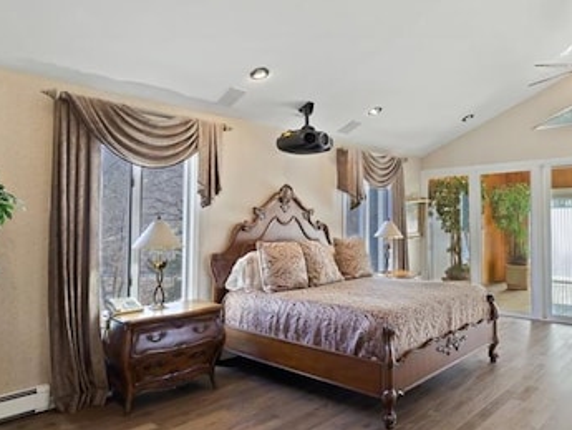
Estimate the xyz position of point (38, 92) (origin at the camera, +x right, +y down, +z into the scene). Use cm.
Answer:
(-183, -92, 342)

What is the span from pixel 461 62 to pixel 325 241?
2.60m

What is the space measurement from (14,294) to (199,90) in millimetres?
2196

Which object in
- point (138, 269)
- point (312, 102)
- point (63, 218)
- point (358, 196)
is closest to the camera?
point (63, 218)

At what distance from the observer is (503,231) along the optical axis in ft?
21.5

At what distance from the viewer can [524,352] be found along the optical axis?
461cm

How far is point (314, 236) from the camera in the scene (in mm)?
5495

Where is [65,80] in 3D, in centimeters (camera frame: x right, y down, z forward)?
(-170, -105, 355)

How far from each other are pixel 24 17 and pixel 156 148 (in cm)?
132

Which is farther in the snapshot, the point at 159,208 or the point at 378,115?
the point at 378,115

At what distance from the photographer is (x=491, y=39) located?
443 cm

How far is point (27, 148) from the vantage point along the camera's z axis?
3.36 meters

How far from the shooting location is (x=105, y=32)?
3.15m

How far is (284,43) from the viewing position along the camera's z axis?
3.71 m

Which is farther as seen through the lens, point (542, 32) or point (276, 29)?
point (542, 32)

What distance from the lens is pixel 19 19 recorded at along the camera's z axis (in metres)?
2.89

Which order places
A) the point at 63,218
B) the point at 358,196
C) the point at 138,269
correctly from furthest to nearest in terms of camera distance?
the point at 358,196 → the point at 138,269 → the point at 63,218

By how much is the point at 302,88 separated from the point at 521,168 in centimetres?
376

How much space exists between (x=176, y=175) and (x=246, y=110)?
99 centimetres

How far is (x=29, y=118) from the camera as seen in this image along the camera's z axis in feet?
11.1

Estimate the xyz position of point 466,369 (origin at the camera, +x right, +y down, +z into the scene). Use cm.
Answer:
(172, 145, 417)

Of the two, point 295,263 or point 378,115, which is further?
point 378,115

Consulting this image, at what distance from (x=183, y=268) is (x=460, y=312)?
2580 millimetres
